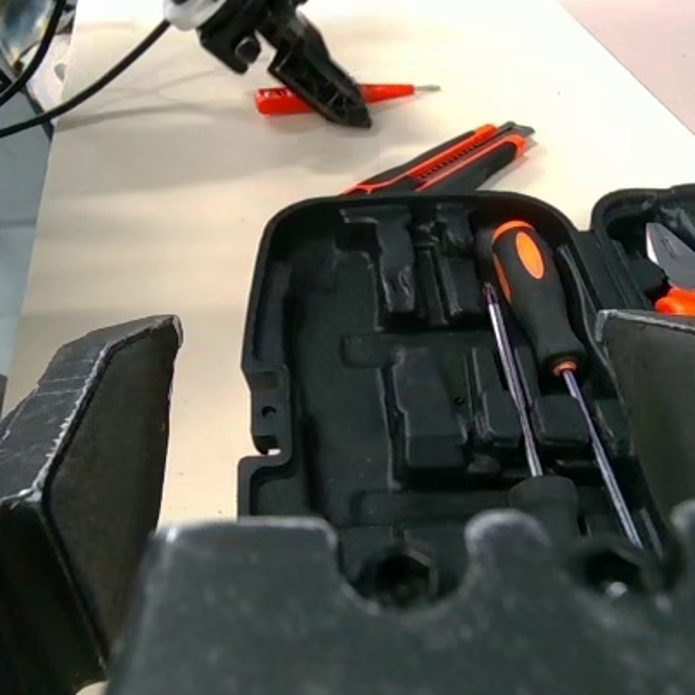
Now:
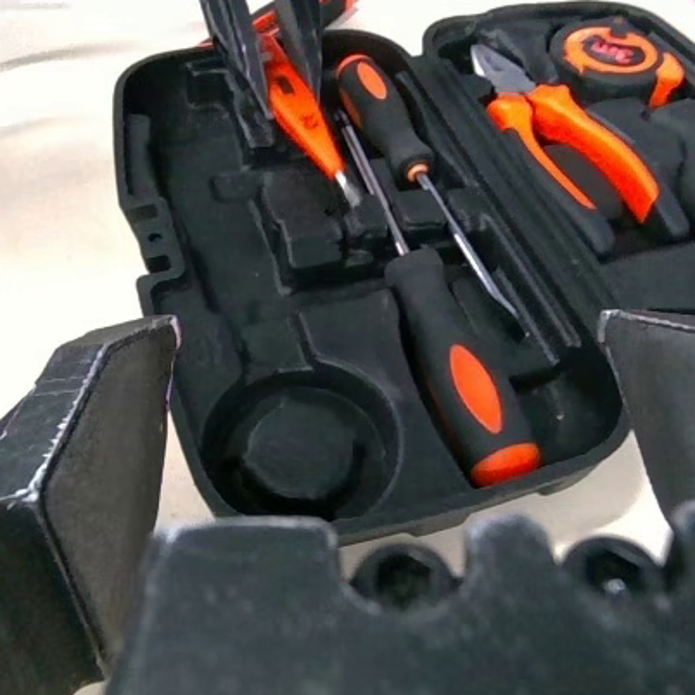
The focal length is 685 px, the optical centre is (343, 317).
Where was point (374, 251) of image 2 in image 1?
[501, 460]
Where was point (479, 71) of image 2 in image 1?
[652, 256]
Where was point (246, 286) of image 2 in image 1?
[355, 472]
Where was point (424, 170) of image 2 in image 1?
[572, 368]
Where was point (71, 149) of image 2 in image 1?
[213, 281]
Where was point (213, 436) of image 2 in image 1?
hidden
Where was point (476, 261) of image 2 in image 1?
[617, 495]
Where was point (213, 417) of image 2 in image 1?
hidden
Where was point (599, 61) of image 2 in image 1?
out of view
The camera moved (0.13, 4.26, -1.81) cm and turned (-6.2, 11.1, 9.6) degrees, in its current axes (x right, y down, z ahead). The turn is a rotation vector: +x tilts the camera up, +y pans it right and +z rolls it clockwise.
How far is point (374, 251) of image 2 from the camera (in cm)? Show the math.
In image 1: (501, 460)
Lens distortion: small
Without the rotation = (501, 460) rotated by (6.2, -11.1, -9.6) degrees = (379, 365)
Disparity in y = 365 - 251 = 114 px
Pixels from centre = 365 - 317 = 48 px
Depth = (focal length * move down - pixels from centre * move ahead) / disparity = (685 * 4.26 - 48 * (-1.81)) / 114 = (2918.1 - (-86.88)) / 114 = 3004.98 / 114 = 26.4 cm
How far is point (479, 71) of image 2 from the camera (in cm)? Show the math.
In image 1: (652, 256)
Lens distortion: small
Without the rotation = (652, 256) rotated by (6.2, -11.1, -9.6) degrees = (488, 149)
Disparity in y = 149 - 71 = 78 px
Pixels from centre = 149 - 317 = -168 px
Depth = (focal length * move down - pixels from centre * move ahead) / disparity = (685 * 4.26 - (-168) * (-1.81)) / 78 = (2918.1 - 304.08) / 78 = 2614.02 / 78 = 33.5 cm
